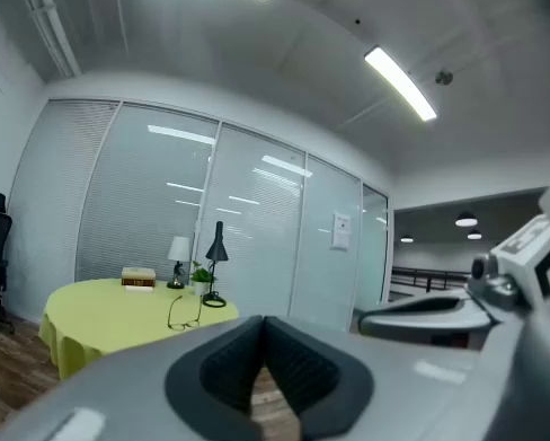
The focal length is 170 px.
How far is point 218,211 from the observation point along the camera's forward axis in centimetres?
157.8

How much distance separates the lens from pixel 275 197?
1.897 metres

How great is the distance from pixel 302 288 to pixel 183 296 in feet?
4.565

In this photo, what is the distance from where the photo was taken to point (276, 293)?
1.760 meters

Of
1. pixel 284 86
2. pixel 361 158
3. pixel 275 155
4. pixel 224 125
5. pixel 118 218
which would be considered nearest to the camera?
pixel 118 218

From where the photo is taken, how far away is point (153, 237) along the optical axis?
1270 mm

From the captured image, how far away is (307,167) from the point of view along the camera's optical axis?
2181 mm

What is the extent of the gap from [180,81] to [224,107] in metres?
0.638

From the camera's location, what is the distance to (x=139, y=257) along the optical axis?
1185mm

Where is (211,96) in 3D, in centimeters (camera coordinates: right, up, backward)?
(-71.0, 146.9, -167.0)

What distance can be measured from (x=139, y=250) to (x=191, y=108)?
1.545 meters

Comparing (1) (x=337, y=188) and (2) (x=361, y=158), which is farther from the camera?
(2) (x=361, y=158)

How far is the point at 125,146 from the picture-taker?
1.209 m

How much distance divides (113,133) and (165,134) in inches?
21.36

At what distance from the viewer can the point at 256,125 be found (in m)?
1.901

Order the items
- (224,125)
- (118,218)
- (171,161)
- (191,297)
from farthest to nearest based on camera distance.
(224,125)
(171,161)
(118,218)
(191,297)

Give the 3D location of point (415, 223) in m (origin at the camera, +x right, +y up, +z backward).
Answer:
(3.159, -0.037, -3.291)

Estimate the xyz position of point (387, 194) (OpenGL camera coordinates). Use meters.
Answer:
(2.240, 0.533, -3.109)

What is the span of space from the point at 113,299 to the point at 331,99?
3.616 meters

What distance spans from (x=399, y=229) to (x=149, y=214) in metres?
4.468

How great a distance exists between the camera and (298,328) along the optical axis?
0.283 ft

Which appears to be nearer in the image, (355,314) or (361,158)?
(355,314)
